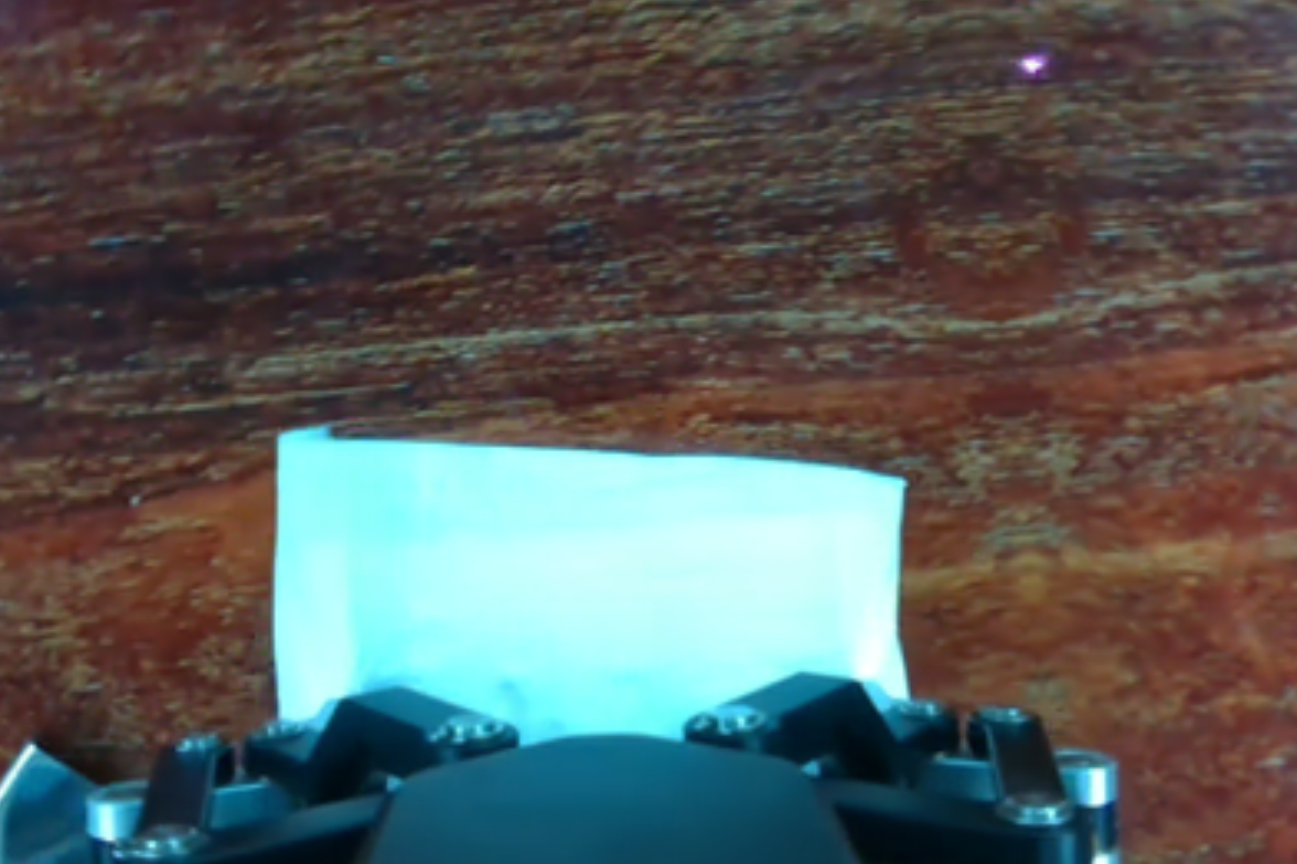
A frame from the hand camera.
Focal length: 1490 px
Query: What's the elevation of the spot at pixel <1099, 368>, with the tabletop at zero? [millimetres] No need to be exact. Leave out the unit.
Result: 0
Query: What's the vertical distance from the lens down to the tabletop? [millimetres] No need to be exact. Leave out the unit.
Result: 366
